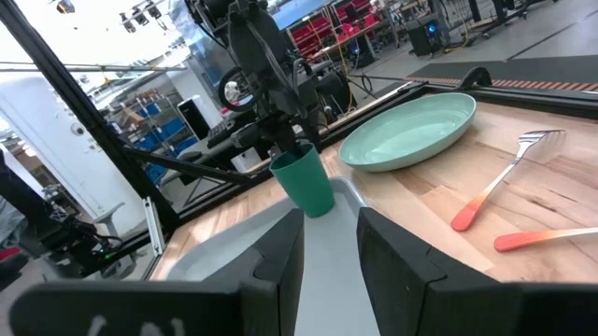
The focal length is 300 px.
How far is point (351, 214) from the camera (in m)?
0.46
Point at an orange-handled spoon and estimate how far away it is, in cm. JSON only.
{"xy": [509, 242], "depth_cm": 27.8}
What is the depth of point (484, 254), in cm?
28.6
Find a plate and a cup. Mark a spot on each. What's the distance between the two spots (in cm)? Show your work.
Plate: at (412, 132), depth: about 62.1 cm
Cup: at (300, 174), depth: about 45.7 cm
Difference in the image plane: about 24.4 cm
Depth difference = 62.1 - 45.7 = 16.4 cm
Distance = sqrt(difference in the image plane^2 + depth difference^2) = sqrt(24.4^2 + 16.4^2) = 29.4 cm
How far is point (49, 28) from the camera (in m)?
4.24
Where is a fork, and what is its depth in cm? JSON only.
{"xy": [462, 222], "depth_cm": 32.8}
